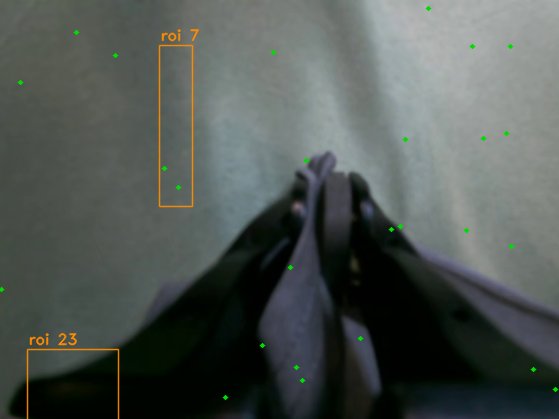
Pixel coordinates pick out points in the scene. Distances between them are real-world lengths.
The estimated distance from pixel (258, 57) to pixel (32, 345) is 13.0 cm.
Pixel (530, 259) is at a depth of 11.8 cm.
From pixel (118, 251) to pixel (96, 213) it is 1.6 cm.
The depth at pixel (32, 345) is 11.3 cm.
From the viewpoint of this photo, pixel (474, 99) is 13.0 cm away.
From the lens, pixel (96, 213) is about 12.1 cm away.
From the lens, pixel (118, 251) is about 11.9 cm away.
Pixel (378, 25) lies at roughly 13.6 cm from the camera.
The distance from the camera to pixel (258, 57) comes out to 13.3 cm.
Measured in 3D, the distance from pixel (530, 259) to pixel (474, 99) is 7.3 cm.
